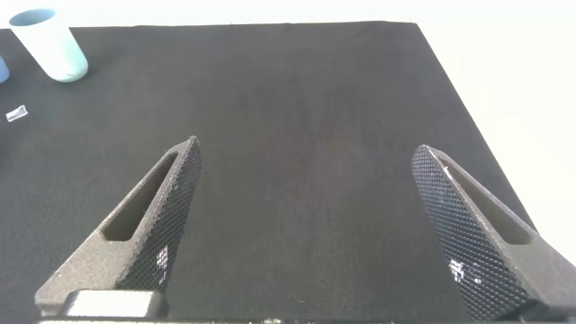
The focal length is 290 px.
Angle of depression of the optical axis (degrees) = 50
